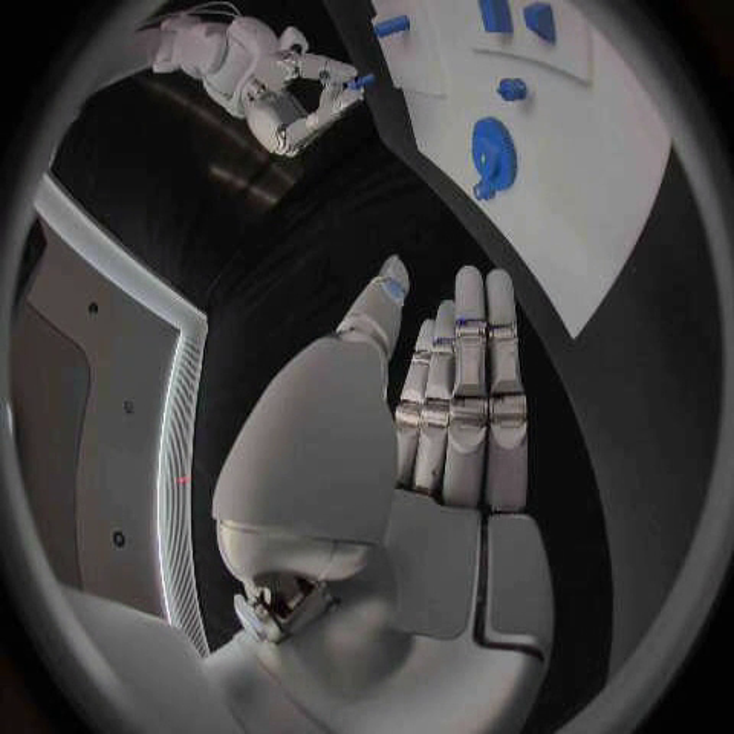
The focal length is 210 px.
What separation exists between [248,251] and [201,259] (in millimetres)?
339

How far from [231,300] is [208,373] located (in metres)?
0.410

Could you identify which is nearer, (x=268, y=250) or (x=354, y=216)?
(x=354, y=216)

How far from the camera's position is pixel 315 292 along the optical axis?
82.6cm

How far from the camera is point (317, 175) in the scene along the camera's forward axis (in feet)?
2.862

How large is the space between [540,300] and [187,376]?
1722mm

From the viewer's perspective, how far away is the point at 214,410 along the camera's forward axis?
3.313ft

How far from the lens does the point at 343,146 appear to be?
78.5 cm

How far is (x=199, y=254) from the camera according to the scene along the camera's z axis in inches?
38.57

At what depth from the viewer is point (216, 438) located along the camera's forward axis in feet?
3.158

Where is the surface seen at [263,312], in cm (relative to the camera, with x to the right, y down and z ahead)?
(-53.8, -21.9, 95.1)

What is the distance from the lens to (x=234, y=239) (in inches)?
39.52

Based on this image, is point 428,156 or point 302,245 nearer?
point 428,156

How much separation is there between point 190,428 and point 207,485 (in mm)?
343

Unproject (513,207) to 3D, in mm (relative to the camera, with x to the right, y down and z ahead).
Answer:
(148, -134, 163)

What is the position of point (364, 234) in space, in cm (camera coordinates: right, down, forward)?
(-2.7, -43.5, 78.8)

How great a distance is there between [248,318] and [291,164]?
682 mm

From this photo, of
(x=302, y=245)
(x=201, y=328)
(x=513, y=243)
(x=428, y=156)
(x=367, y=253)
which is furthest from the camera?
(x=201, y=328)

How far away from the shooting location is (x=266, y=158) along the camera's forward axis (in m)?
0.736

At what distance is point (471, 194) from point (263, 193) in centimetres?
109.8

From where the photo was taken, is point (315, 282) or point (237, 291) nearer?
point (315, 282)

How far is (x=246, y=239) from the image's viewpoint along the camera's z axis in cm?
103.2

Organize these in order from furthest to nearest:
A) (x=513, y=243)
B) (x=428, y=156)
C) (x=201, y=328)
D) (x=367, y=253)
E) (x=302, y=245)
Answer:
(x=201, y=328), (x=302, y=245), (x=367, y=253), (x=428, y=156), (x=513, y=243)
